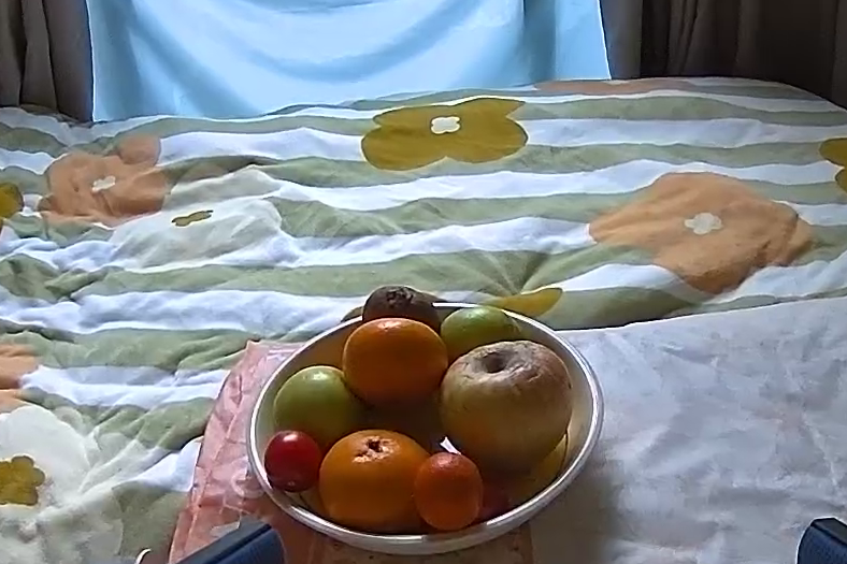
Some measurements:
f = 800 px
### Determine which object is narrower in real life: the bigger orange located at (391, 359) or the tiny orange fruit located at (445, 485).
tiny orange fruit

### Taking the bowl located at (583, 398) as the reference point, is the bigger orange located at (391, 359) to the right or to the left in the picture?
left

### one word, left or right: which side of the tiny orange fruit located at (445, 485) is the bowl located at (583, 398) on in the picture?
right

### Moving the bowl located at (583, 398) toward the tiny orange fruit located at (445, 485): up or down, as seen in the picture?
down

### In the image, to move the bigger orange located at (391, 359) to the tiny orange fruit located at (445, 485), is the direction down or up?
down

